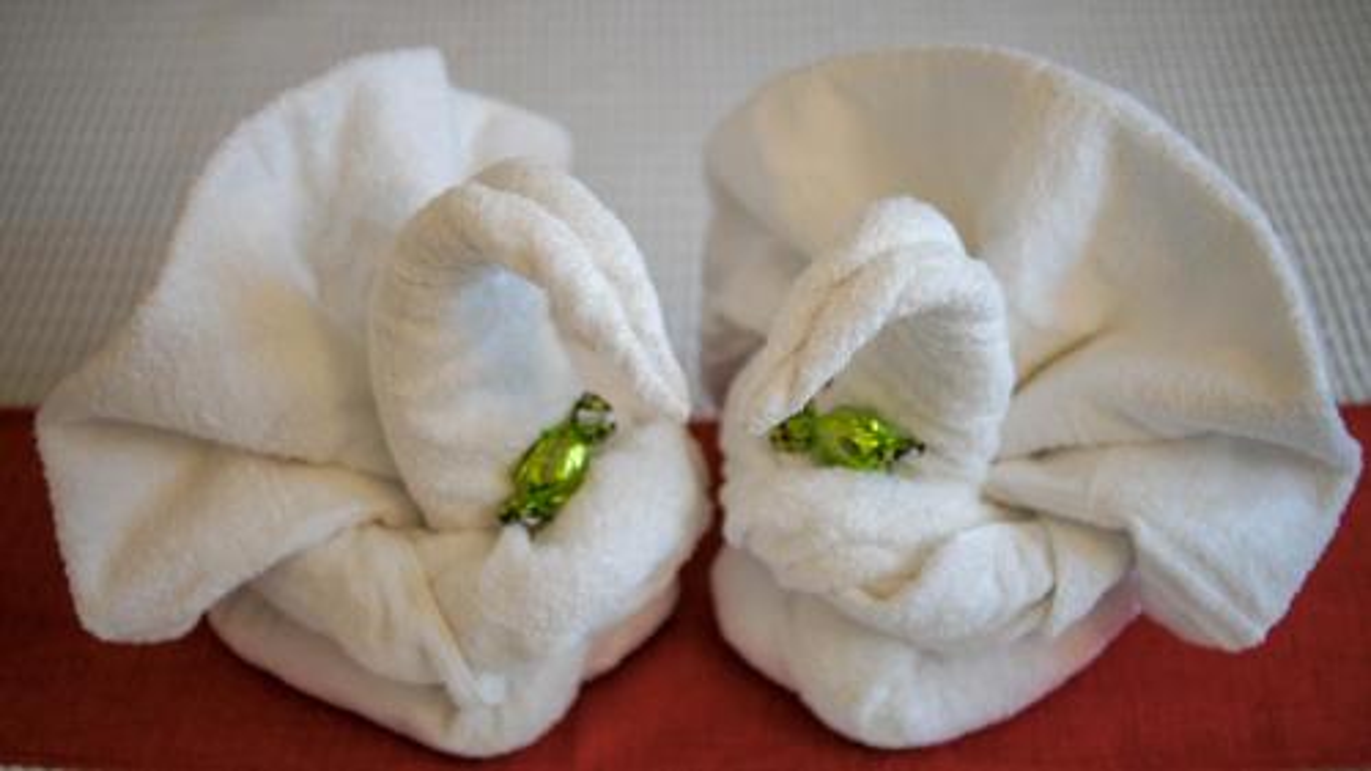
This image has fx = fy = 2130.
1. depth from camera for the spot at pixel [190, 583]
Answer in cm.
69.5 centimeters
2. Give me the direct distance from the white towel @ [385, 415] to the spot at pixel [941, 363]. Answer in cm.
18.0 centimeters
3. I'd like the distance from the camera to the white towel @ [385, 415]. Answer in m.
0.689 meters
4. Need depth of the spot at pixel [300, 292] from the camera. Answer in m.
0.702 meters
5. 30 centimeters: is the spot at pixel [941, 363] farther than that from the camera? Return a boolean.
true
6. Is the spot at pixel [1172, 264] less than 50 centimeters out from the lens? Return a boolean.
false
